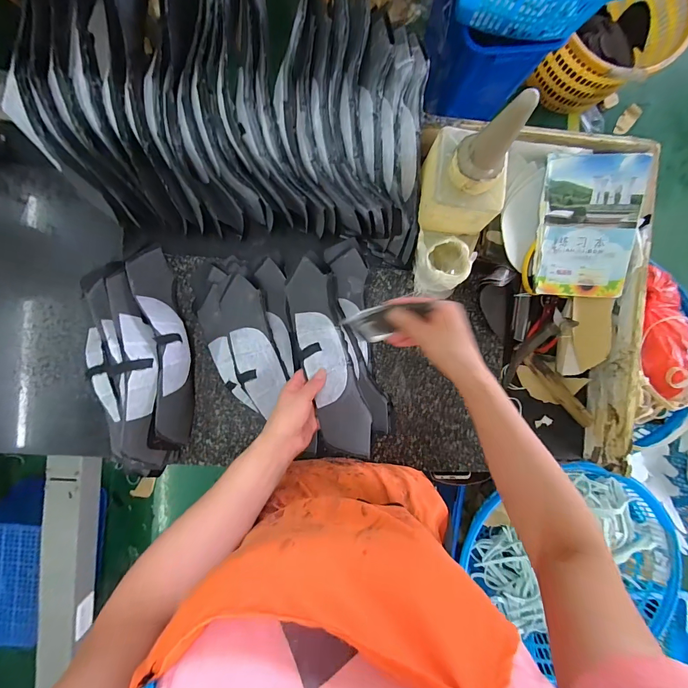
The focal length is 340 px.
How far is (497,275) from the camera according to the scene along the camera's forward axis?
0.55m

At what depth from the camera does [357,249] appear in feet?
1.84

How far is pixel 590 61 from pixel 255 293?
51.42 inches

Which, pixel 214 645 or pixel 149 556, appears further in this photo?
pixel 149 556

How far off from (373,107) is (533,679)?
1.890 ft

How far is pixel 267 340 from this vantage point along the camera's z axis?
1.712 ft

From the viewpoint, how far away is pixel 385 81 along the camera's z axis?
1.525 feet

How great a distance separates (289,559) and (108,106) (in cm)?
55.9

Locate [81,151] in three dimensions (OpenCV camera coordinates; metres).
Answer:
(-0.348, -0.255, 0.458)

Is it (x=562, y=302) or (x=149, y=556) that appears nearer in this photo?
(x=149, y=556)

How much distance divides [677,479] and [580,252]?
90.9 cm

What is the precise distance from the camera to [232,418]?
571 mm

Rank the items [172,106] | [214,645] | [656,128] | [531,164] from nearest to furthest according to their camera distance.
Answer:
1. [214,645]
2. [172,106]
3. [531,164]
4. [656,128]

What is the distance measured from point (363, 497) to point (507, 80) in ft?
3.99

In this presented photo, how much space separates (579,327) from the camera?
1.844 feet

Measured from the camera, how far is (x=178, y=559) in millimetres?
325

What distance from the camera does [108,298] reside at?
19.09 inches

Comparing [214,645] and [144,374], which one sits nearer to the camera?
[214,645]

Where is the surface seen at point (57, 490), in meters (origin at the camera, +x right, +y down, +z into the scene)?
(-0.864, 0.444, 1.031)

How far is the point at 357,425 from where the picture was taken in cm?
48.6

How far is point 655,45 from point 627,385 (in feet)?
4.15

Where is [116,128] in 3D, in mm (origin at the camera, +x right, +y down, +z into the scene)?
(-299, -283, 452)

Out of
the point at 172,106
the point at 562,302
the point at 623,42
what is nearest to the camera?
the point at 172,106
